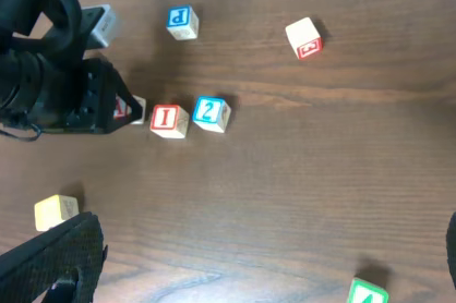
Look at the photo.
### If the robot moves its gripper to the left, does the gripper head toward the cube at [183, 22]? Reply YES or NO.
YES

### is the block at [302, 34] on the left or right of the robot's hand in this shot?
Right

